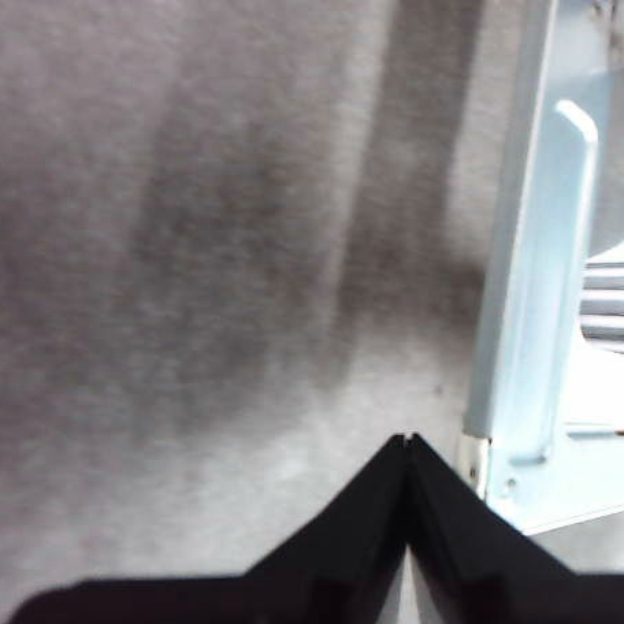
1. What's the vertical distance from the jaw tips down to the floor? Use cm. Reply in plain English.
I'd estimate 3.6 cm.
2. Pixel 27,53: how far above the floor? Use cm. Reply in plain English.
Its height is 0.0 cm.
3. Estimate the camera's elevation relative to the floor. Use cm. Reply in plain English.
It's 11.1 cm up.
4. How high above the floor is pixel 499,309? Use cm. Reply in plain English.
It's 4.3 cm up.
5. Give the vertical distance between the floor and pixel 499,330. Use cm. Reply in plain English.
It's 4.5 cm up.
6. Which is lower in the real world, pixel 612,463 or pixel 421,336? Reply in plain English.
It's pixel 421,336.
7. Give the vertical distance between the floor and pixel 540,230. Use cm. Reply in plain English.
It's 4.4 cm up.
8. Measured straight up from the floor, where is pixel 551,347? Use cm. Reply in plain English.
Its height is 4.8 cm.
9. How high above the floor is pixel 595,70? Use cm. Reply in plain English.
Its height is 3.6 cm.
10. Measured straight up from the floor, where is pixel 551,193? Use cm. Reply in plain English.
It's 4.2 cm up.
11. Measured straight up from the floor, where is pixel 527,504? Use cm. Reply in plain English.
Its height is 5.1 cm.
